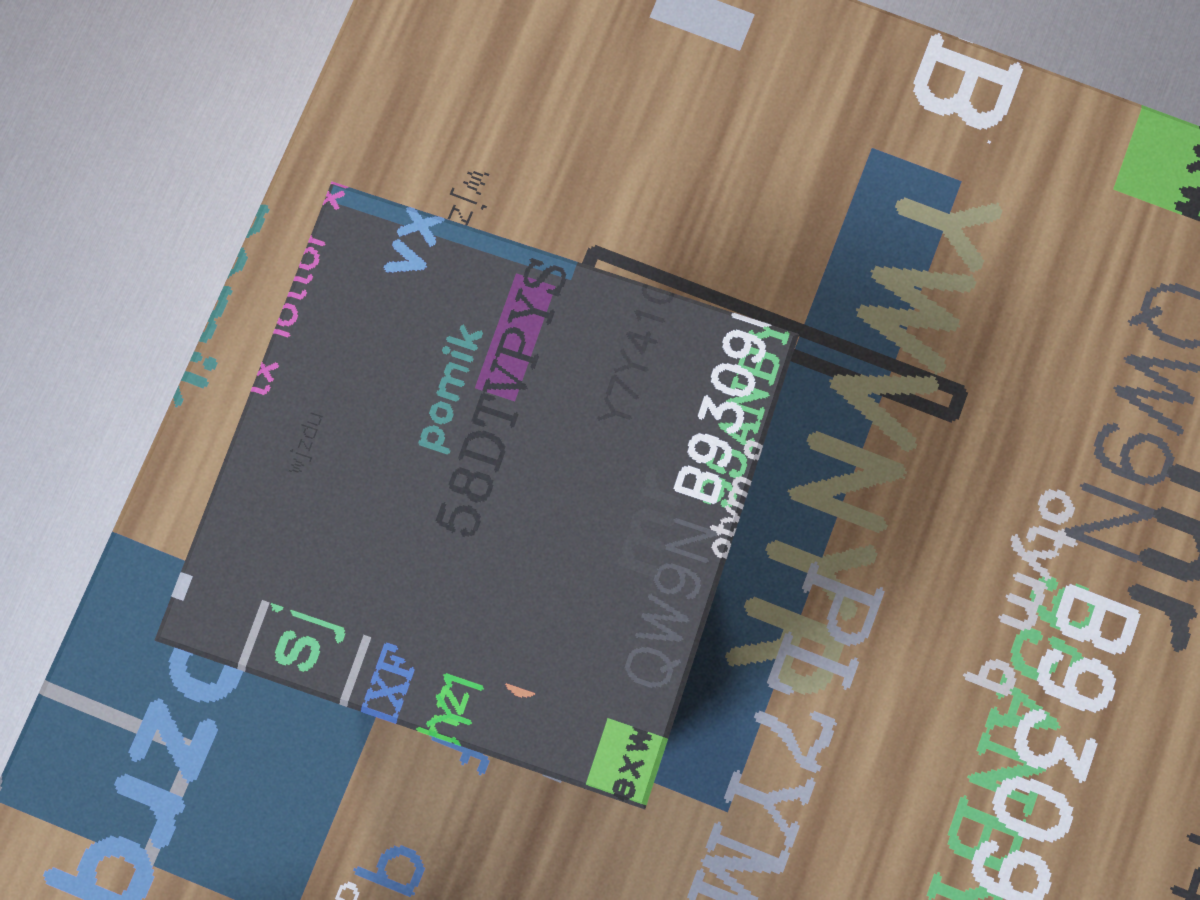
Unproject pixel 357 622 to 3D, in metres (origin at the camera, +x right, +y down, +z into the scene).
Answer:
(-0.033, 0.024, 0.217)

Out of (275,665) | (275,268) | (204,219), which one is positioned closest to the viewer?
(275,665)

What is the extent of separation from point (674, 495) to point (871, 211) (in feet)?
0.758

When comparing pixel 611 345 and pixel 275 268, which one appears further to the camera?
pixel 275 268

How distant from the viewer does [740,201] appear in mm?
431

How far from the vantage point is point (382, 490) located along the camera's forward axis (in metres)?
0.221

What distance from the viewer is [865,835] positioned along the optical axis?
40.1 centimetres

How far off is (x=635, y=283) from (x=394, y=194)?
0.218 meters

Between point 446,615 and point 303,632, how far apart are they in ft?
0.065

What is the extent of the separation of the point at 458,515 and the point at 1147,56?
49.13 inches

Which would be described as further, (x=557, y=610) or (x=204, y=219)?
(x=204, y=219)

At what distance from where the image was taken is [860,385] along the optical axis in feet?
1.385

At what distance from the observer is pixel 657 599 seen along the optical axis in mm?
218

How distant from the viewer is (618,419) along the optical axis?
8.77 inches

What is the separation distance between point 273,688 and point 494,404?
208 mm

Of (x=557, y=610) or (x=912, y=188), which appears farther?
(x=912, y=188)

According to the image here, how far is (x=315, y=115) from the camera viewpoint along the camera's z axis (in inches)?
17.12

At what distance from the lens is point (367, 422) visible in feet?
0.729

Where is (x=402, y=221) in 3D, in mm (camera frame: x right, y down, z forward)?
(-29, -33, 228)

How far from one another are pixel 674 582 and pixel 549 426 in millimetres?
28

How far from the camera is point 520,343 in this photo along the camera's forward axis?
225 millimetres

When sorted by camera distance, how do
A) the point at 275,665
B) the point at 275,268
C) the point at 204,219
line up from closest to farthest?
the point at 275,665 < the point at 275,268 < the point at 204,219

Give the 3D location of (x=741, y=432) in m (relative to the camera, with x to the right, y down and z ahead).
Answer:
(0.020, -0.002, 0.222)
